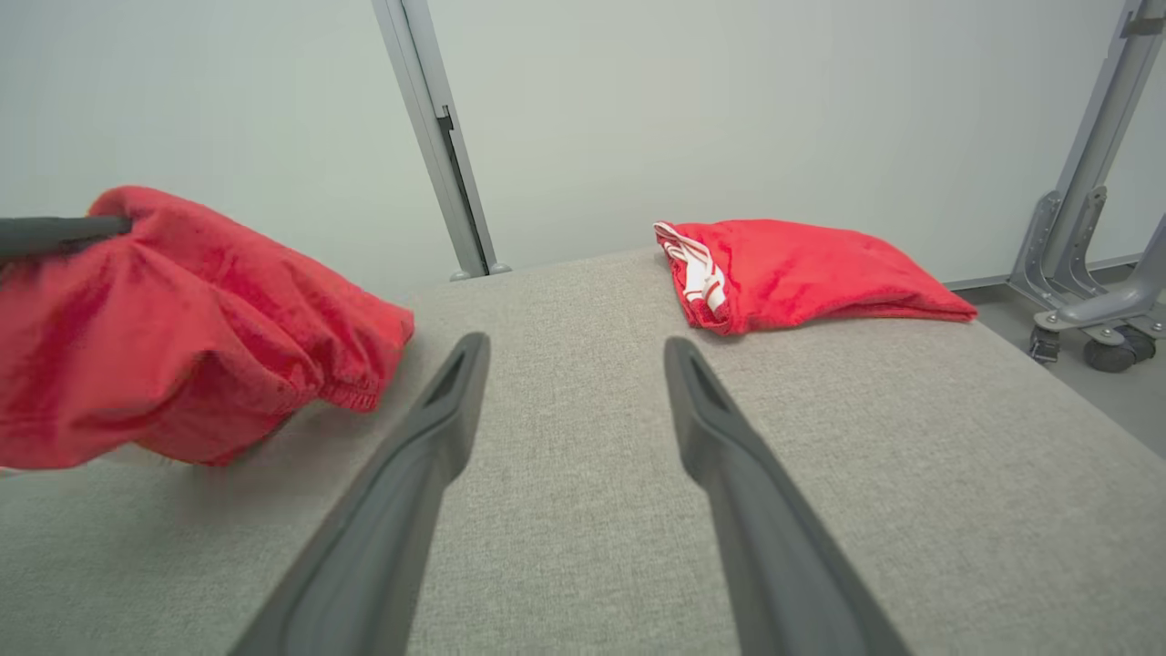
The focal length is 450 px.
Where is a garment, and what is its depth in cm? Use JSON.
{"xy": [182, 319], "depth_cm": 18.9}
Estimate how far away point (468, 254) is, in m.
0.748
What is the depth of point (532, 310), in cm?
38.2
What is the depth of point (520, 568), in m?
0.200
